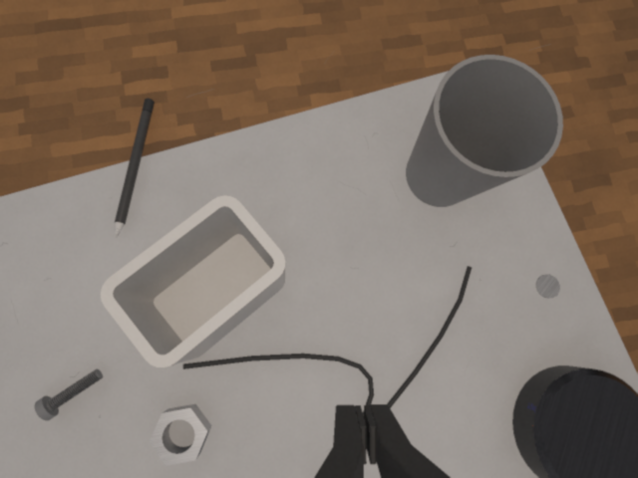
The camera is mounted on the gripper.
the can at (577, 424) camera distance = 27.9 cm
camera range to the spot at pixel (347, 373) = 30.8 cm
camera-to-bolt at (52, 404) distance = 27.9 cm
